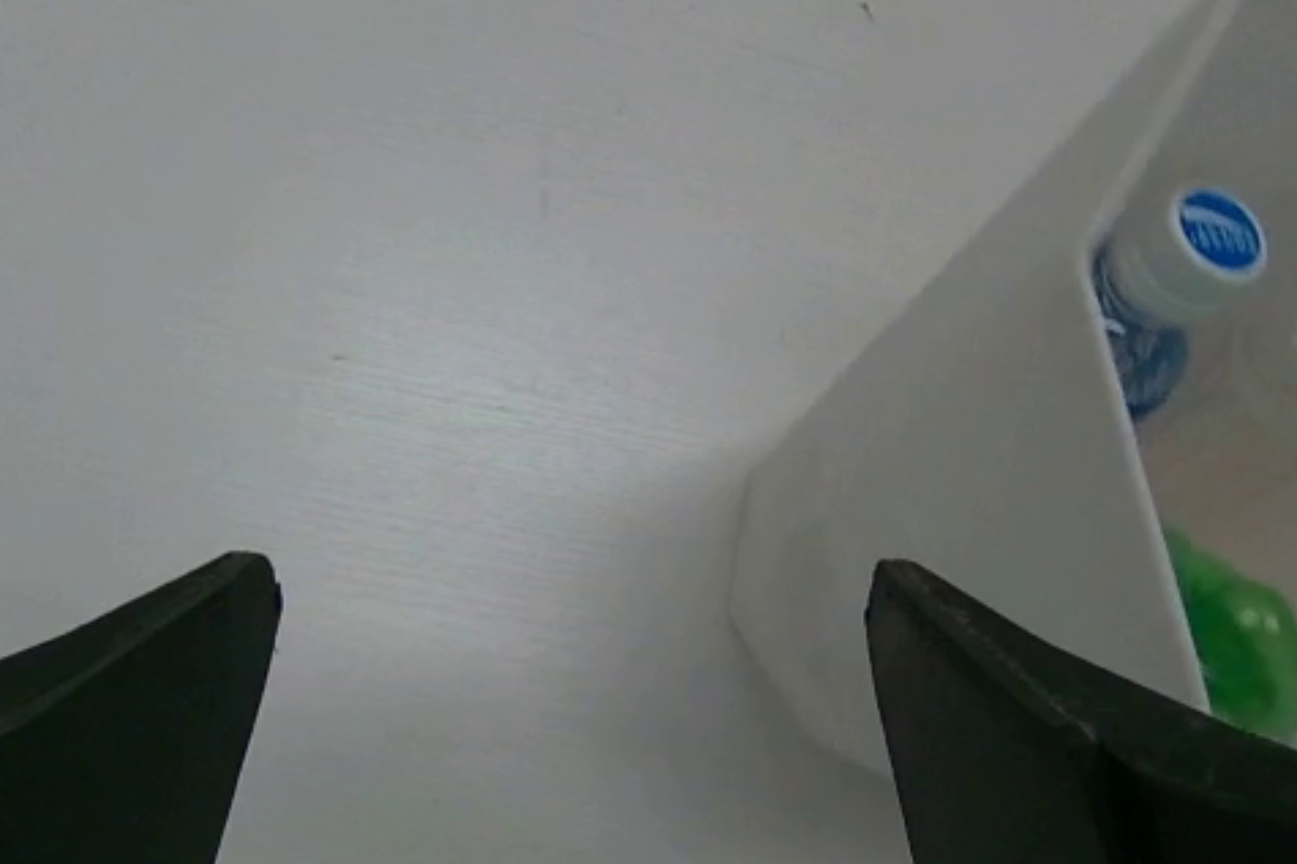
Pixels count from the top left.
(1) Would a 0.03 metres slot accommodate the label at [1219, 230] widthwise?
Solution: Yes.
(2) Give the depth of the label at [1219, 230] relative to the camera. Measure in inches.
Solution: 11.1 inches.
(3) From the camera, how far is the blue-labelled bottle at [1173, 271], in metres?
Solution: 0.286 metres.
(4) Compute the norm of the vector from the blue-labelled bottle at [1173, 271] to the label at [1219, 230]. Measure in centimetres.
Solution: 1.5 centimetres.
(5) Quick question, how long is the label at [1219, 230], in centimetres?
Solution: 2.7 centimetres.
